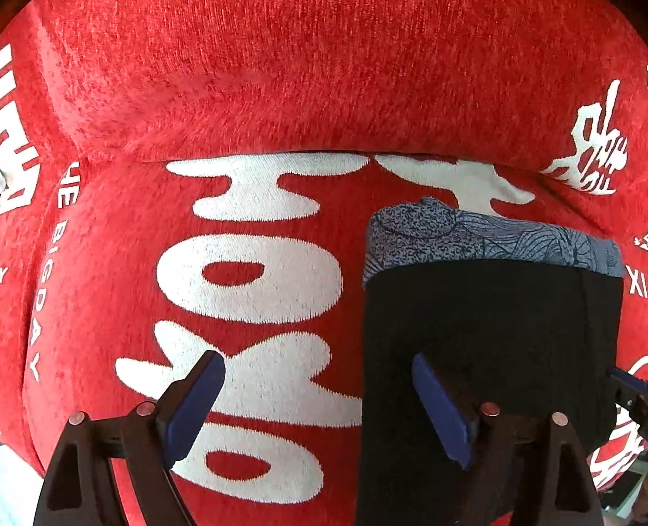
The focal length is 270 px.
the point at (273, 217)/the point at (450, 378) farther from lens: the point at (273, 217)
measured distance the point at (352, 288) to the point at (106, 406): 22.2 cm
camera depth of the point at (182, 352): 16.1 cm
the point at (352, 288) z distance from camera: 18.5 cm
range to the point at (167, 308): 17.3 cm
